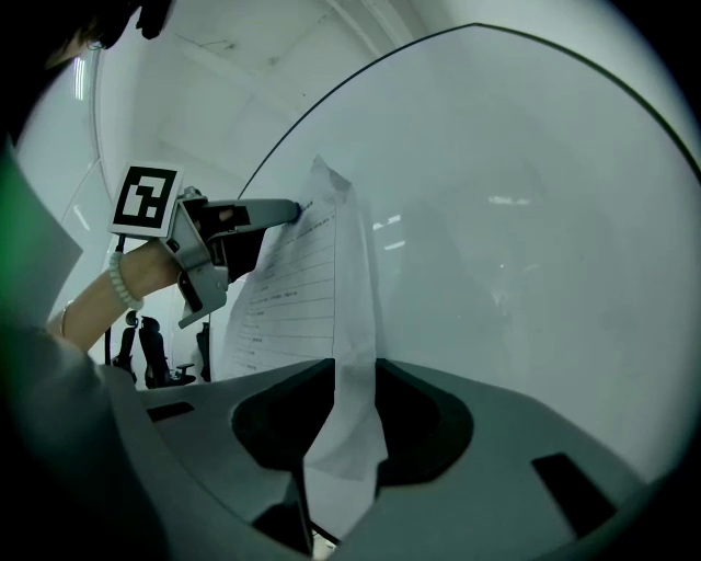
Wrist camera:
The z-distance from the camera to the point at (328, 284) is 15 centimeters.
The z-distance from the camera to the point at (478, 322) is 7 centimeters.
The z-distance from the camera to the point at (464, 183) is 9 centimeters.
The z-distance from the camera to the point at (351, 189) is 15 centimeters.
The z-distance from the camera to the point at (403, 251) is 11 centimeters.
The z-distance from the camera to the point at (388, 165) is 13 centimeters.
